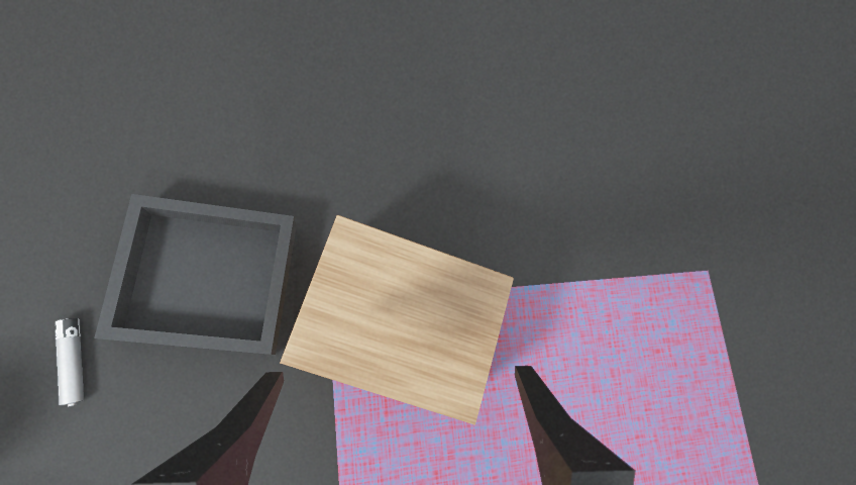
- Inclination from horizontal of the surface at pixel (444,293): 0 degrees
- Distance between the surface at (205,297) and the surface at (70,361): 0.072 meters
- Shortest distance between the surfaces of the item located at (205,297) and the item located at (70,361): 0.014 meters
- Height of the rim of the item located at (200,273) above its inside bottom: 0.016 meters
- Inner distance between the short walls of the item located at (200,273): 0.075 meters
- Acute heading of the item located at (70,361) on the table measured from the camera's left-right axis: 78 degrees
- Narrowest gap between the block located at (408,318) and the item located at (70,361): 0.107 meters
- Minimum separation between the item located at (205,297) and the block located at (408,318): 0.010 meters
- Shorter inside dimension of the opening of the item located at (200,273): 0.066 meters
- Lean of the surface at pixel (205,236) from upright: 90 degrees
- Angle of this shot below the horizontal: 72 degrees
